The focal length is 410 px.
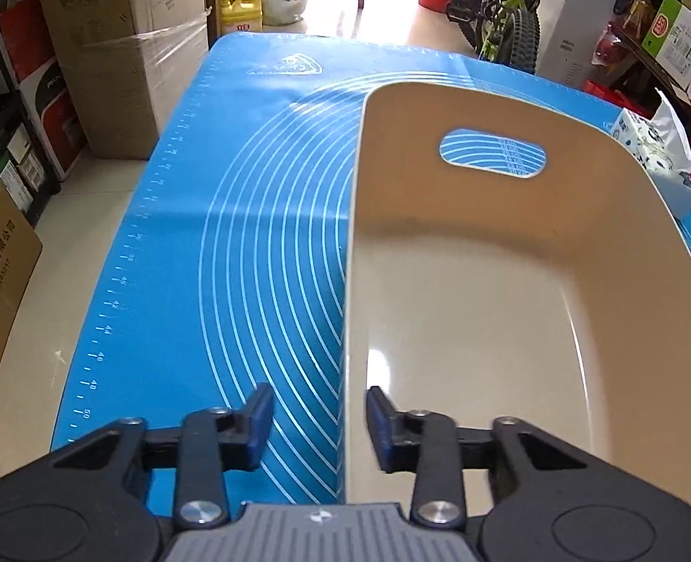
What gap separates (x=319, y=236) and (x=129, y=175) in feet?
2.837

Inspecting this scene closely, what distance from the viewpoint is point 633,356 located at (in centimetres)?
21.9

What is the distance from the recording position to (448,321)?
10.64 inches

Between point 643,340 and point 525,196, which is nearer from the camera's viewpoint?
point 643,340

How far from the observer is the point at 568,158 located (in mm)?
251

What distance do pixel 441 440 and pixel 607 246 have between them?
0.247m

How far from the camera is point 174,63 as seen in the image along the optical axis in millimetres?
845

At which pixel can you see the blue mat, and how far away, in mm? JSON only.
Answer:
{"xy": [239, 213], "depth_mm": 302}

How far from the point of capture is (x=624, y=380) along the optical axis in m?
0.222

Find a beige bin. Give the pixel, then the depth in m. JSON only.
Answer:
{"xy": [402, 159], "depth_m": 0.261}

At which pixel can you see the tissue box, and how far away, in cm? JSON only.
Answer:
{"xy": [658, 159], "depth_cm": 35.6}

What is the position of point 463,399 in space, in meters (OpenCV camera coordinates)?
(0.075, 0.074, 0.242)

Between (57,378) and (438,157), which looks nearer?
(438,157)

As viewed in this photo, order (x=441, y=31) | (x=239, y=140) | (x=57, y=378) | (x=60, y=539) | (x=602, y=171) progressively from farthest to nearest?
1. (x=441, y=31)
2. (x=57, y=378)
3. (x=239, y=140)
4. (x=602, y=171)
5. (x=60, y=539)

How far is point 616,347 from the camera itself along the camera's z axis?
0.780 feet

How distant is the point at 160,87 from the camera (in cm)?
82.4

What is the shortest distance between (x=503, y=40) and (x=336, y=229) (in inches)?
25.55

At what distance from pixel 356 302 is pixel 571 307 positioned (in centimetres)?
17.2

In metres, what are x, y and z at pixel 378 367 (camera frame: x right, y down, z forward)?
(0.021, 0.053, 0.245)

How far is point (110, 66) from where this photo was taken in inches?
28.04
